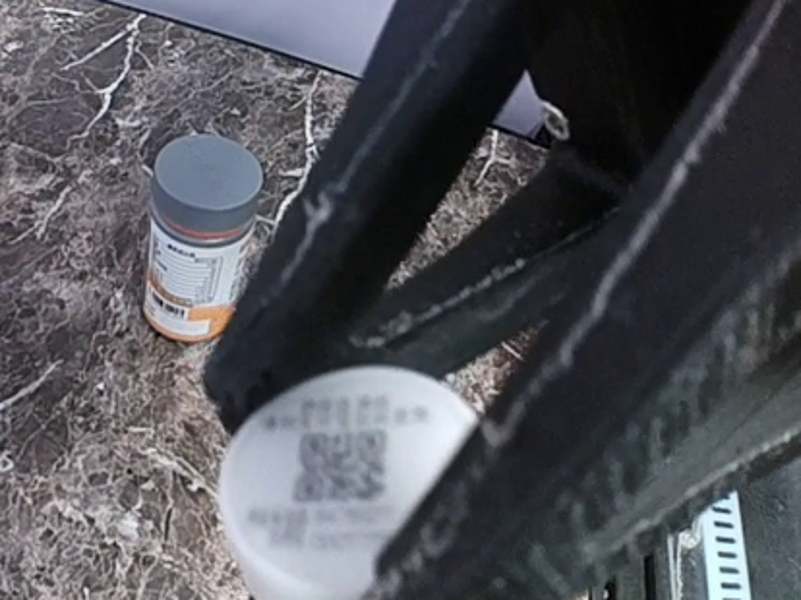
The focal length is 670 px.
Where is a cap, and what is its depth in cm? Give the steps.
Location: (207, 180)
Edge pixels: (151, 183), (260, 183)
Size in pixels = 260 - 151 = 109 px
Actual size: about 5.0 cm
Distance from the camera = focal length * actual size / size in pixels = 670 * 5.0 / 109 = 30.7 cm
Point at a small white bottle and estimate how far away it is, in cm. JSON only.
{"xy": [327, 471], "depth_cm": 5.7}
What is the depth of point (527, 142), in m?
0.607
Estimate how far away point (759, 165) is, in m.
0.037
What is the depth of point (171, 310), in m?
0.331
